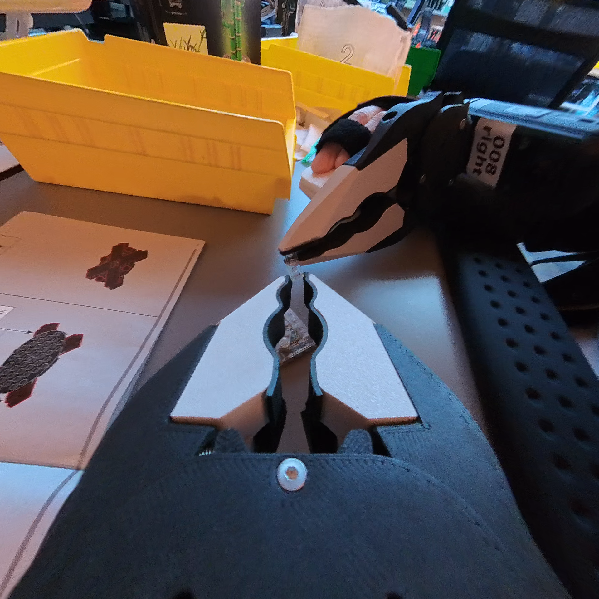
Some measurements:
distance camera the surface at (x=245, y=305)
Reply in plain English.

I'd estimate 4.2 in.

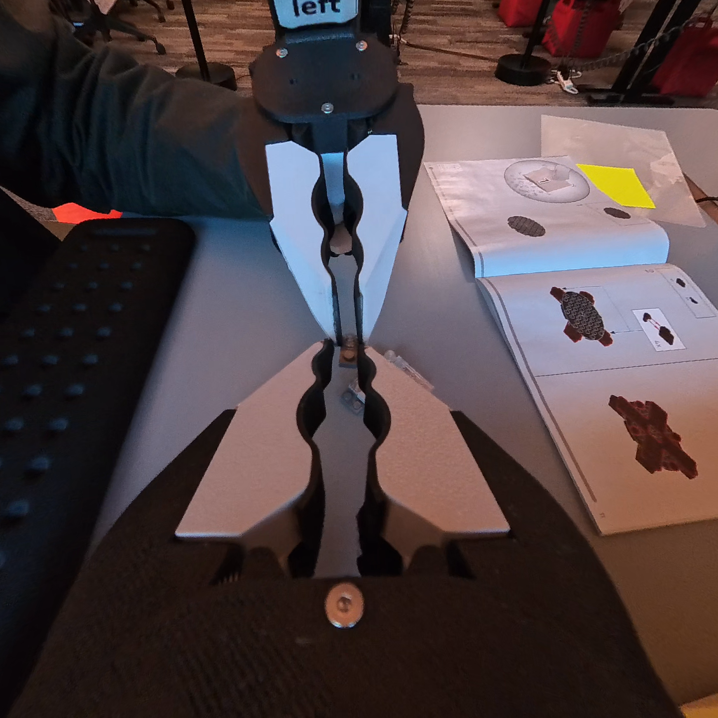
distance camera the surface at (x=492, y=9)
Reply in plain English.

I'd estimate 143.4 in.

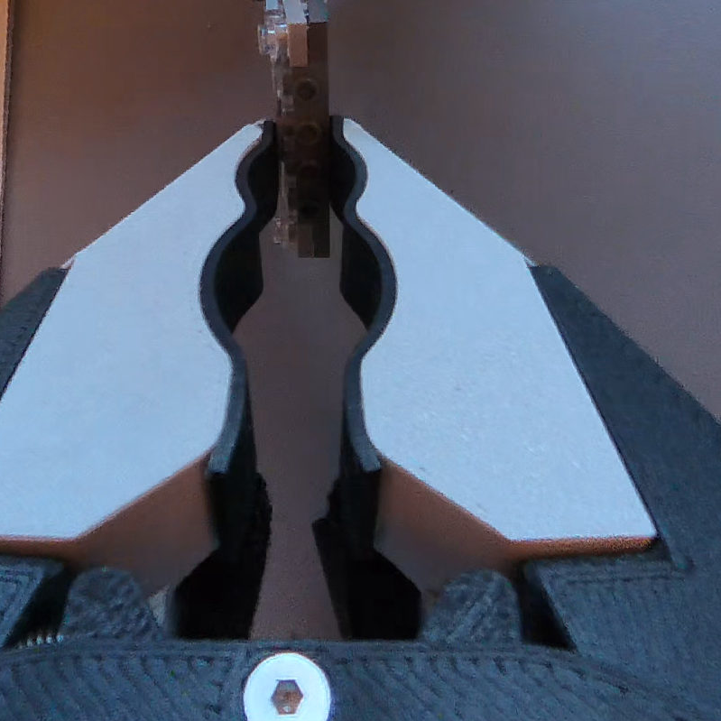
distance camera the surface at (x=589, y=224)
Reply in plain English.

I'd estimate 5.8 in.

